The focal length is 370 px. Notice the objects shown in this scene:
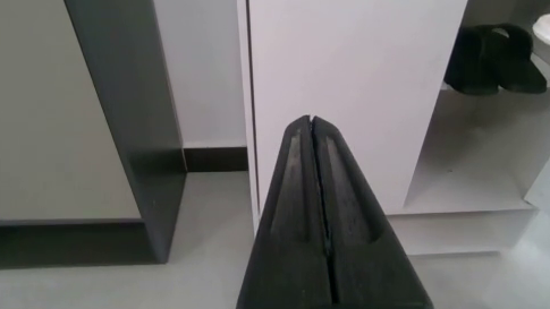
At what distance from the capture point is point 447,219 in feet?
2.248

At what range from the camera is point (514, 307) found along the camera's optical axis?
2.082 ft

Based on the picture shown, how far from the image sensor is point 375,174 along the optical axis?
0.548m

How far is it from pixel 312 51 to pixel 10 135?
38.8 centimetres

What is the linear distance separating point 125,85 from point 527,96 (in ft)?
2.056

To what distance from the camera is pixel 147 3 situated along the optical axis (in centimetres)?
59.0

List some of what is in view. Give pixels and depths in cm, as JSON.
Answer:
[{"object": "light floor", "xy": [203, 275], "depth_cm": 67.2}]

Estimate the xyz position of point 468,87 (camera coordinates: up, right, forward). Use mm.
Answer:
(90, 260, 498)

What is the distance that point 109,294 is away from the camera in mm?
646

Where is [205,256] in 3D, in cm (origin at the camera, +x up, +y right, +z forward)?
(-18.8, -12.8, 70.1)

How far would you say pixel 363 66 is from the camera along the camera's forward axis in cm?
42.9

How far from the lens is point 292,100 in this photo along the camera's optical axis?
454 millimetres

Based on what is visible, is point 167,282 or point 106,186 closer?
point 106,186

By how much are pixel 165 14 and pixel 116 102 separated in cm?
23.8

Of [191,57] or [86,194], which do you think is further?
[191,57]

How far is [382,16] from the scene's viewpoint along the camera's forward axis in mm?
392

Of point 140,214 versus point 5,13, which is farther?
point 140,214

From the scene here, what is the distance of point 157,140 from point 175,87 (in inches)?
5.40
